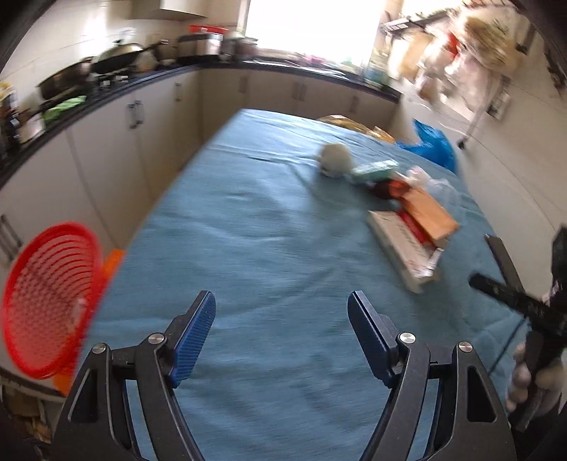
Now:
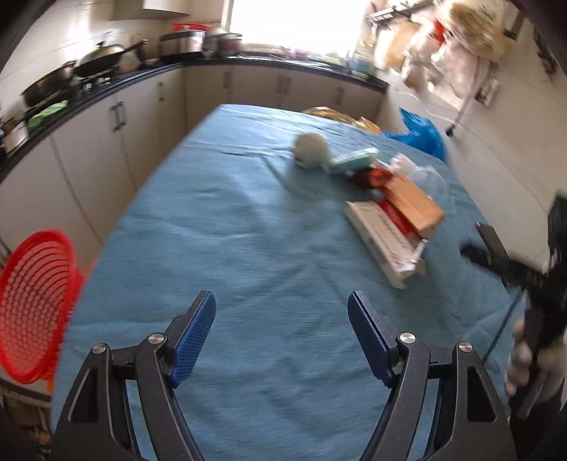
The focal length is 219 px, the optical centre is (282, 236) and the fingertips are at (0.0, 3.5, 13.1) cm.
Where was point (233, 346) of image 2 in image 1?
[269, 343]
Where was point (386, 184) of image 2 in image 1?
[404, 195]
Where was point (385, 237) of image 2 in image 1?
[404, 245]
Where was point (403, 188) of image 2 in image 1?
[421, 200]
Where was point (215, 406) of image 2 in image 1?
[250, 400]
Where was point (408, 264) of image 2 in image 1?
[425, 270]
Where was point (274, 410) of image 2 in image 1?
[307, 403]
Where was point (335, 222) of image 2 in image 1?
[359, 230]
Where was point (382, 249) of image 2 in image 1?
[401, 256]
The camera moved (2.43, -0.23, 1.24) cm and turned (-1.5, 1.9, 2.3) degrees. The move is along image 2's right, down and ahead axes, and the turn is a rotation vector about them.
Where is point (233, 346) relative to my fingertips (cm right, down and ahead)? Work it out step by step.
Match in image 1: (269, 343)
Lens distortion: too large to triangulate
Depth by eye ~ 14.8 cm
Right of the camera ~ -3.7 cm
Down from the camera ~ 8.4 cm
Offset = (right, down, depth) - fingertips = (-3.7, 8.4, 14.8) - (0.0, 3.5, 13.1) = (-3.7, 4.9, 1.7) cm
Would closing now pinch that exact spot? no
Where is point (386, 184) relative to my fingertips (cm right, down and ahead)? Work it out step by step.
Match in image 1: (404, 195)
Lens distortion: too large to triangulate
Depth by eye ~ 28.2 cm
Right of the camera ~ 14.9 cm
Down from the camera ~ -7.4 cm
Offset = (right, down, depth) - fingertips = (14.9, -7.4, 28.2) - (0.0, 3.5, 13.1) = (14.9, -10.9, 15.1) cm
Would closing now pinch that exact spot? no
